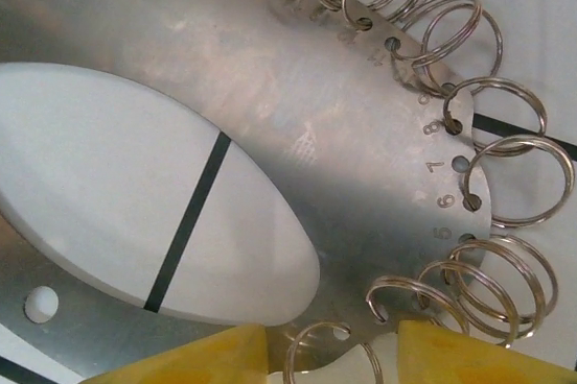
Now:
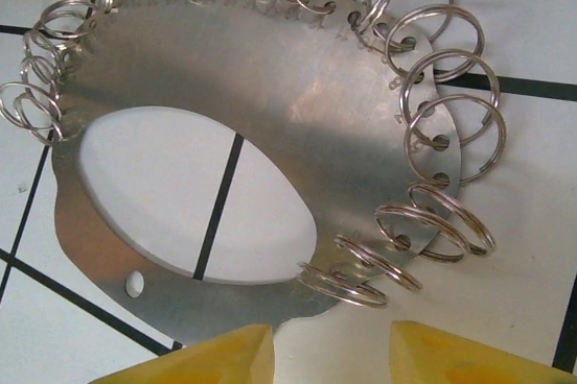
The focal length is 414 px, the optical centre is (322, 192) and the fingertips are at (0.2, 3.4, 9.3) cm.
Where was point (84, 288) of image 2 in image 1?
out of view
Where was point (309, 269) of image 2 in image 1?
[307, 316]
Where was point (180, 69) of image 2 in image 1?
[152, 36]
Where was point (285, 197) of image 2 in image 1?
[284, 226]
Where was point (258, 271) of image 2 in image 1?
[239, 309]
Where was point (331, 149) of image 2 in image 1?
[348, 184]
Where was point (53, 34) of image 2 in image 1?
out of view
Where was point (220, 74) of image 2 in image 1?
[211, 58]
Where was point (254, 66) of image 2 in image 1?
[260, 62]
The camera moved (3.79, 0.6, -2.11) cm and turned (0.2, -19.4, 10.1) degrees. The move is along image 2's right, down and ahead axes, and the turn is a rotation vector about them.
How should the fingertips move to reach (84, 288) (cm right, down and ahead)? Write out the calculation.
In image 1: out of view, so can't triangulate
Estimated depth ≈ 15.2 cm
Right of the camera ≈ -8.9 cm
Down from the camera ≈ 3.6 cm
From the fingertips = (right, down, depth) - fingertips = (-8.9, 3.6, 15.2) - (0.2, 3.4, 9.3) = (-9.1, 0.2, 5.9) cm
Is that point where the fingertips would close? no
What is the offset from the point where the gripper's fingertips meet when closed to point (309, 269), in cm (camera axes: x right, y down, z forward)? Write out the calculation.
In image 1: (307, 316)
Lens distortion: small
Without the rotation = (307, 316) rotated by (-0.2, 19.4, -10.1) degrees = (475, 312)
Disparity in x = 475 - 309 = 166 px
Pixels from centre = 475 - 322 = 153 px
Depth = (focal length * move right - pixels from centre * move ahead) / disparity = (414 * 3.79 - 153 * (-2.11)) / 166 = (1569.06 - (-322.83)) / 166 = 1891.89 / 166 = 11.4 cm
Right of the camera = (x - centre x) * depth / focal length = (309 - 322) * 11.4 / 414 = -0.4 cm
Down from the camera = (y - centre y) * depth / focal length = (269 - 192) * 11.4 / 414 = 2.1 cm
From the fingertips = (right, down, depth) - fingertips = (-0.4, 2.1, 11.4) - (0.2, 3.4, 9.3) = (-0.6, -1.3, 2.1) cm
Is that point where the fingertips would close? no
